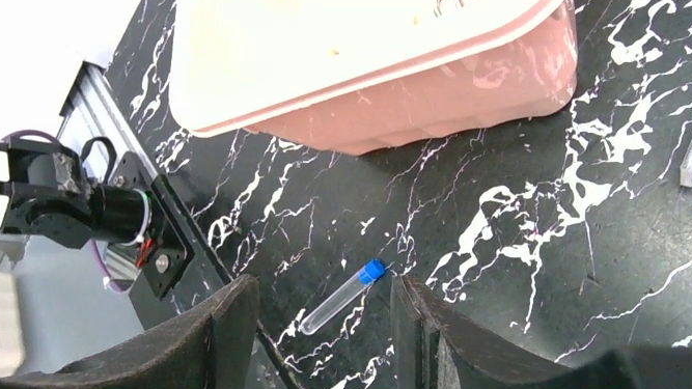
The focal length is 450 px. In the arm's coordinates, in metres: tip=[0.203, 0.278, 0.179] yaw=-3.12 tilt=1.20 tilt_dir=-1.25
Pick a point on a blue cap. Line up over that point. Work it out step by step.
Blue cap: pixel (374, 271)
Going straight down, the gripper lands at: (491, 304)
Gap right in the image ≈ -0.078 m
Gap up in the image ≈ 0.027 m
Image right, in the arm's axes = (cos(yaw), sin(yaw)) = (cos(-3.12), sin(-3.12)) = (-1.000, -0.022)
Image up, in the arm's axes = (-sin(yaw), cos(yaw)) = (0.022, -1.000)
Move = gap right * image right + gap up * image up = -0.078 * (-1.000, -0.022) + 0.027 * (0.022, -1.000) = (0.079, -0.025) m
Goal = tip + move = (0.203, 0.278) + (0.079, -0.025) = (0.282, 0.253) m
Distance to move = sqrt(0.079^2 + (-0.025)^2) = 0.083 m
Lined up already (within 0.02 m)? 0.083 >= 0.02, so no
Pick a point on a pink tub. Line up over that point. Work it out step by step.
Pink tub: pixel (355, 82)
Going straight down, the gripper lands at: (491, 304)
Gap right in the image ≈ 0.000 m
Gap up in the image ≈ 0.084 m
Image right, in the arm's axes = (cos(yaw), sin(yaw)) = (cos(-3.12), sin(-3.12)) = (-1.000, -0.022)
Image up, in the arm's axes = (-sin(yaw), cos(yaw)) = (0.022, -1.000)
Move = gap right * image right + gap up * image up = 0.000 * (-1.000, -0.022) + 0.084 * (0.022, -1.000) = (0.002, -0.084) m
Goal = tip + move = (0.203, 0.278) + (0.002, -0.084) = (0.205, 0.194) m
Distance to move = sqrt(0.002^2 + (-0.084)^2) = 0.084 m
Lined up already (within 0.02 m)? 0.084 >= 0.02, so no
